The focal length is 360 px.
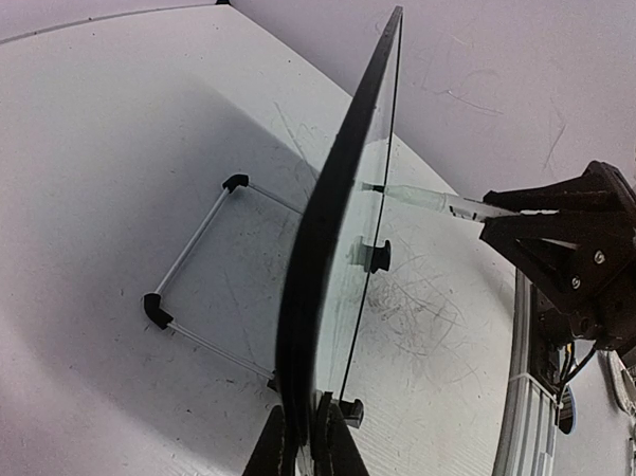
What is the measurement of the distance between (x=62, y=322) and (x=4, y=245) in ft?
0.234

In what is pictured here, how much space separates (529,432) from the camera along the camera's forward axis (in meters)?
0.334

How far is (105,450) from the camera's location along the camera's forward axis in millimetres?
158

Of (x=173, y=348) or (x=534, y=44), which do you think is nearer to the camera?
(x=173, y=348)

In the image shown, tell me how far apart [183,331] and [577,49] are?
614 millimetres

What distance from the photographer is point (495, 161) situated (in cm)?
54.9

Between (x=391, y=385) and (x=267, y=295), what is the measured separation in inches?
5.27

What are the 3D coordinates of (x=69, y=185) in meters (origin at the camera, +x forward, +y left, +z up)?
(0.233, 0.193, 0.040)

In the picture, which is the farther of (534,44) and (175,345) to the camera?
(534,44)

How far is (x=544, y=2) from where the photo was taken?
1.246 feet

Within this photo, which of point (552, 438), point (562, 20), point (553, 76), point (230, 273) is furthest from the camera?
point (553, 76)

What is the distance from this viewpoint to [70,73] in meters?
0.290

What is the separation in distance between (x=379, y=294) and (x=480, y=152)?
35.9 cm

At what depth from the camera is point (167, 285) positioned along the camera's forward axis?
0.786 feet

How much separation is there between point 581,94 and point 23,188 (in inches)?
27.21

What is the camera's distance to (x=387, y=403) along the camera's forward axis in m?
0.281

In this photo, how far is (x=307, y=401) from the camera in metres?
0.066

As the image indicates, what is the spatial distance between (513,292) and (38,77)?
689 mm

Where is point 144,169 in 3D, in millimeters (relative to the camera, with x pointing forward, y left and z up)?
(281, 149, 58)

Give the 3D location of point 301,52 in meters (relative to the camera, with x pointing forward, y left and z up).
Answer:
(0.602, 0.030, 0.341)

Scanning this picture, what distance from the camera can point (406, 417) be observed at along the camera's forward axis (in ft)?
0.924

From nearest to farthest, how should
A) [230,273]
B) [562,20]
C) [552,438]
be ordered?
[230,273] < [552,438] < [562,20]

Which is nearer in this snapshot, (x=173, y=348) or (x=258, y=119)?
(x=173, y=348)
